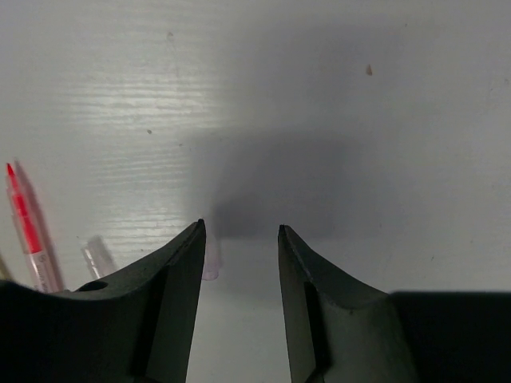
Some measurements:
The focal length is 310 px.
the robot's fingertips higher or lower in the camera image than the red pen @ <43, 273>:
higher
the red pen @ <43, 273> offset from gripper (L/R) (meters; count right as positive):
-0.106
